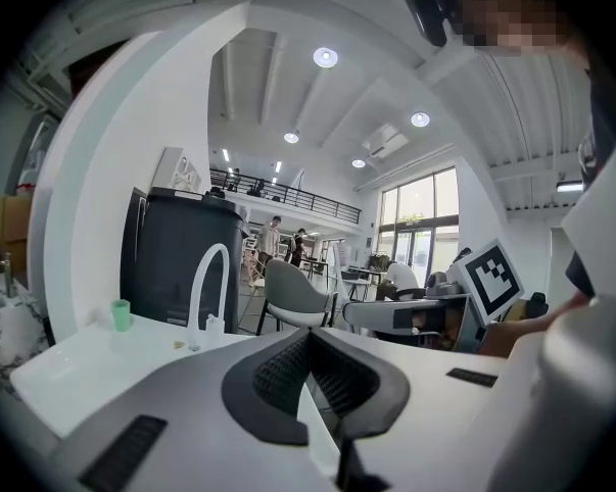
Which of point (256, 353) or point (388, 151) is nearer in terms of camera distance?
point (256, 353)

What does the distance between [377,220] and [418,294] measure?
4805mm

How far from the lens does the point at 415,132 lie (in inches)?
142.50

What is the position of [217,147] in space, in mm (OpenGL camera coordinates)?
(-3448, 3799, -4861)

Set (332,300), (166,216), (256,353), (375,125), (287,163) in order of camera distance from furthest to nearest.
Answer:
(287,163) → (375,125) → (332,300) → (166,216) → (256,353)

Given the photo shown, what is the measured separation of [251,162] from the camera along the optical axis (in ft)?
18.212

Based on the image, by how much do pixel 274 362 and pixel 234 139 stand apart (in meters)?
6.893

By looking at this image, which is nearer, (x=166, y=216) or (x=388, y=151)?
(x=166, y=216)

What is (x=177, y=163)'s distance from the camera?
55.70 inches

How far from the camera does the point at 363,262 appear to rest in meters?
6.196

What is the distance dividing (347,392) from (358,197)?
742.4cm

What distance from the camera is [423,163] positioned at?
13.487 ft

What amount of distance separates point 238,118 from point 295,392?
22.820ft

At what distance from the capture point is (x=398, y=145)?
4.381 meters

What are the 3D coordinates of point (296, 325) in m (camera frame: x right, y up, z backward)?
(-0.068, -0.484, -0.879)

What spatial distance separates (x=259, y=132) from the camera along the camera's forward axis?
4.937m

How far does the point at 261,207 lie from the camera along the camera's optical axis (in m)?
5.565

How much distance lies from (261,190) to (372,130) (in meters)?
4.501

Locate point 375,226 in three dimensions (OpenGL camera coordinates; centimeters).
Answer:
(274.2, 82.2, -600.5)

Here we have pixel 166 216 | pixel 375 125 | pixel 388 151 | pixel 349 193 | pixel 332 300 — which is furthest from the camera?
pixel 349 193

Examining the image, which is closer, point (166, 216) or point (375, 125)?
point (166, 216)

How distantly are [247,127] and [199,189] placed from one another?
419.5 cm

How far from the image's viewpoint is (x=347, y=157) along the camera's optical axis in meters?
5.847
